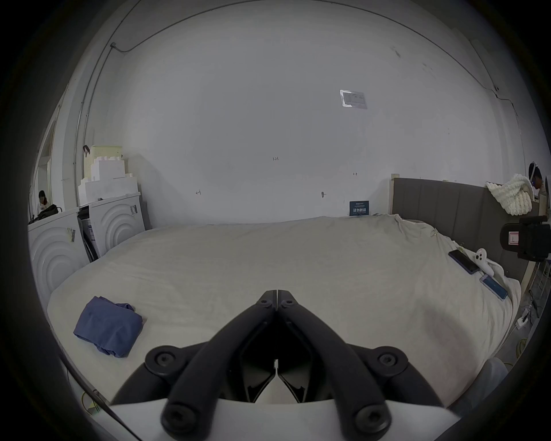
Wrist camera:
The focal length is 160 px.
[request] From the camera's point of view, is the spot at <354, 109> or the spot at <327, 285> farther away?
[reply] spot at <354, 109>
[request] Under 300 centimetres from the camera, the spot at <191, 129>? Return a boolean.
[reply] True
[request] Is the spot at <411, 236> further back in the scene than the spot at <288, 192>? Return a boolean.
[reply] False
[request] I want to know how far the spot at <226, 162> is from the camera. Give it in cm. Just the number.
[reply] 115.6
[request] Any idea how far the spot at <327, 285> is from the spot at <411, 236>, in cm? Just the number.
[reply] 58.9
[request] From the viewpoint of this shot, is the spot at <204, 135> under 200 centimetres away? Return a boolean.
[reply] True
